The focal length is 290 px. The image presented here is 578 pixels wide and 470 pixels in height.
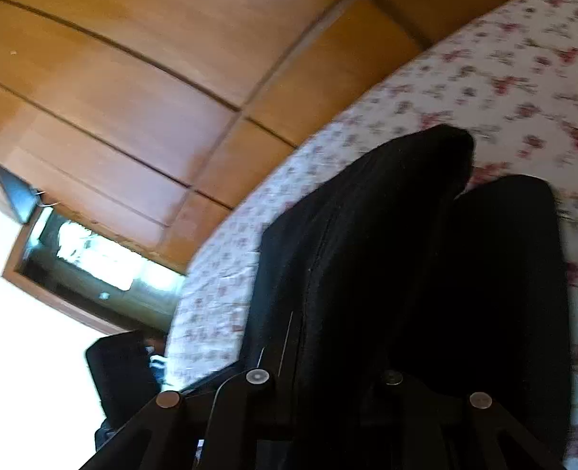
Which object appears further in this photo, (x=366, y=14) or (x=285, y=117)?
(x=285, y=117)

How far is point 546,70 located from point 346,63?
0.36 m

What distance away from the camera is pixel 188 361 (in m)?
0.66

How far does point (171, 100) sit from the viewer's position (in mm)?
617

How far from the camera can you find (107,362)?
0.22 m

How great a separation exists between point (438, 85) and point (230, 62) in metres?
0.40

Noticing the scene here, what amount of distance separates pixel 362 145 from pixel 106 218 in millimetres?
1387

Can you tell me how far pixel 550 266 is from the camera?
0.12 metres

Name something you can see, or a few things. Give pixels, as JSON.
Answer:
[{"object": "pants", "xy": [419, 272]}]

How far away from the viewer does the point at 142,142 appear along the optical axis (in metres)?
0.77

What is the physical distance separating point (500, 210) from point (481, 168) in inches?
2.44

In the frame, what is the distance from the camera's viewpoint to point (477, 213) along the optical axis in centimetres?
16.9

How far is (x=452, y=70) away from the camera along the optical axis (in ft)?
0.92

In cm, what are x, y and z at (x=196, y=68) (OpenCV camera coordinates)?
(-20.5, -34.9, 52.8)

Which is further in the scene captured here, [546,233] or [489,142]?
[489,142]

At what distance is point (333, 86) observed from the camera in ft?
1.67

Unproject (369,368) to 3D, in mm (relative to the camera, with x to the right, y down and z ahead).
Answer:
(24, 41, 82)

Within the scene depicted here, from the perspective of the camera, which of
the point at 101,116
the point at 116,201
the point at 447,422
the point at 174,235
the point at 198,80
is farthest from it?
the point at 174,235
